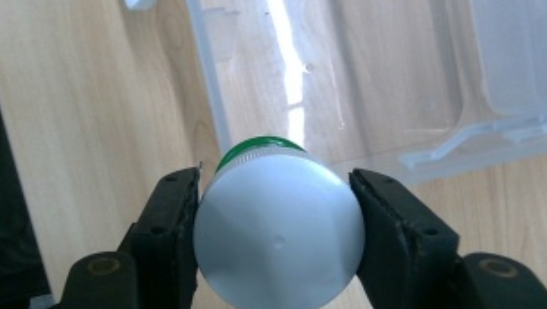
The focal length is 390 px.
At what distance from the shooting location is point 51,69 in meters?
0.262

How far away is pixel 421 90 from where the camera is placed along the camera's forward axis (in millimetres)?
297

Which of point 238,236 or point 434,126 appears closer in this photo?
point 238,236

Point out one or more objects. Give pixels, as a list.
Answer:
- green band (260,144)

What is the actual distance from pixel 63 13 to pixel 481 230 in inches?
13.45

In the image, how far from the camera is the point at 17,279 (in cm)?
41.3

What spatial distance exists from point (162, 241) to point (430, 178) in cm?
26.6

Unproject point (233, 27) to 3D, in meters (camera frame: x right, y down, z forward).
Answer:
(-0.029, -0.089, 0.277)

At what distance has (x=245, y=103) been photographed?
0.917 ft

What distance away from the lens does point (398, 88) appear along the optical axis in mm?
295

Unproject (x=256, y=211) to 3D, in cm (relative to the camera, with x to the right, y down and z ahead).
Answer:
(-0.4, 1.3, 8.7)

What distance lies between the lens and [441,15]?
298 millimetres

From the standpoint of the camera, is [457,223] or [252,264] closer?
[252,264]

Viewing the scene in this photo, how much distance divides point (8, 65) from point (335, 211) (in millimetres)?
271

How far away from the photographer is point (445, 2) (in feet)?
0.977

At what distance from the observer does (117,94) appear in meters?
0.268

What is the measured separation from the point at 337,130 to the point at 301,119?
0.090ft
